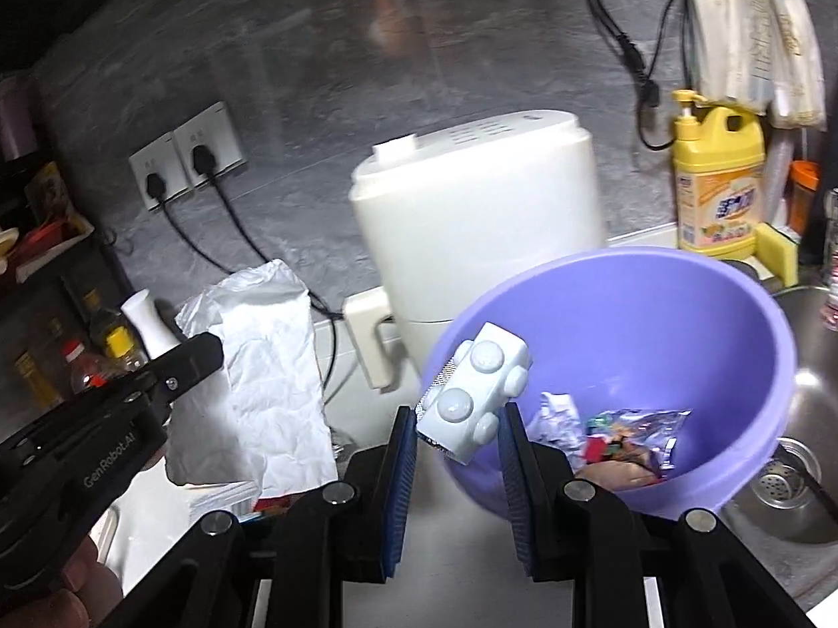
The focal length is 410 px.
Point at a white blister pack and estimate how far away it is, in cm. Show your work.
Pixel: (481, 387)
Opposite edges: (438, 449), (512, 333)
Size in pixels = sqrt((512 - 438)^2 + (449 - 333)^2) = 138 px
Real size: about 4.3 cm
Depth = focal length * real size / size in pixels = 410 * 4.3 / 138 = 12.8 cm
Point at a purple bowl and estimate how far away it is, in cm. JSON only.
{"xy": [688, 320], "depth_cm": 24.2}
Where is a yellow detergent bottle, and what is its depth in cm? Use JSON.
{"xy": [718, 180], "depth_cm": 42.1}
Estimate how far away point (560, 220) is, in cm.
28.2
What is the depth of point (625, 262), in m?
0.258
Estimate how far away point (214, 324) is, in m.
0.171
